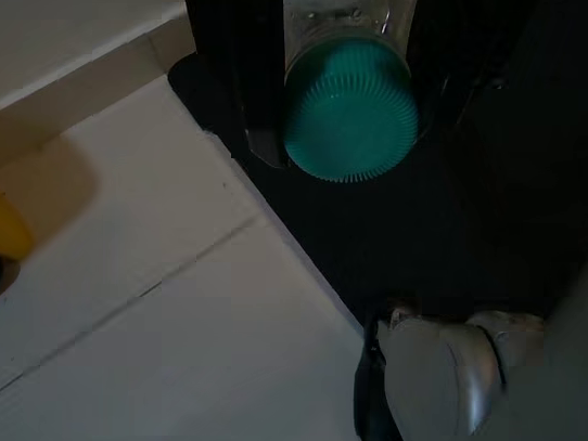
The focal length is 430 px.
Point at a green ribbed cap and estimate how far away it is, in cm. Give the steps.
Position in the image: (352, 117)
Edge pixels: (350, 38), (350, 181)
Span in the image = 181 - 38 = 143 px
Real span ≈ 2.9 cm
Depth = focal length · real span / span in the image = 430 · 2.9 / 143 = 8.7 cm
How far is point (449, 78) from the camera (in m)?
0.077
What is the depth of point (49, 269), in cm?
57.9
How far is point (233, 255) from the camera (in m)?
0.600
